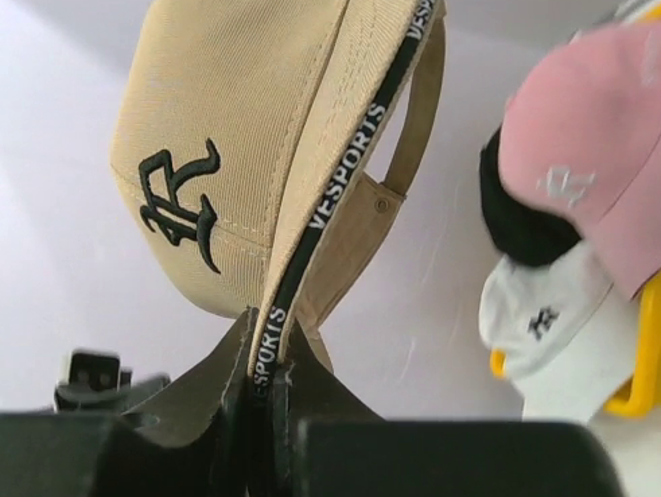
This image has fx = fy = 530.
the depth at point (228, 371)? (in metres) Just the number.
0.098
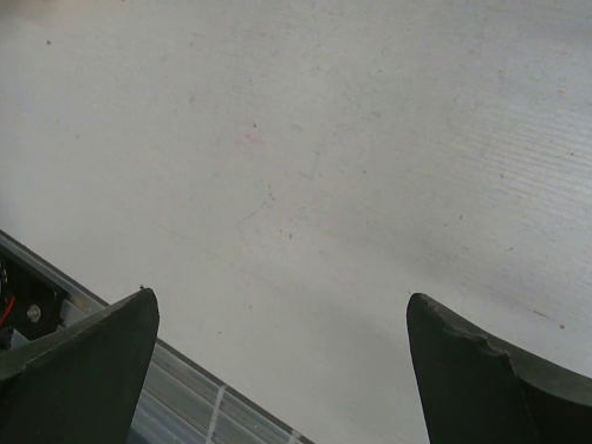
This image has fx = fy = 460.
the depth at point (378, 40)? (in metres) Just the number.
0.316
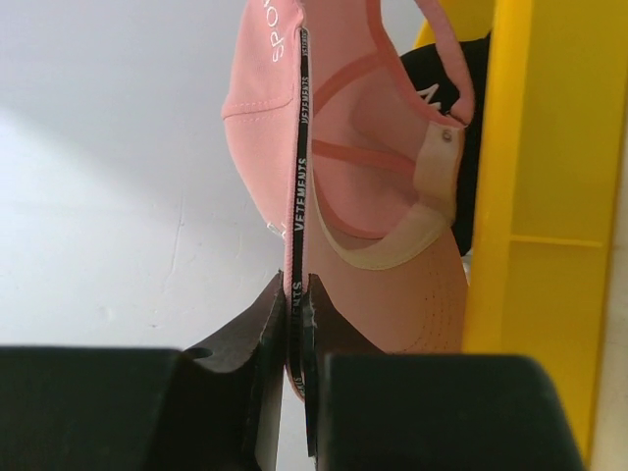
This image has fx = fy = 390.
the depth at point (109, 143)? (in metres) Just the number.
0.486
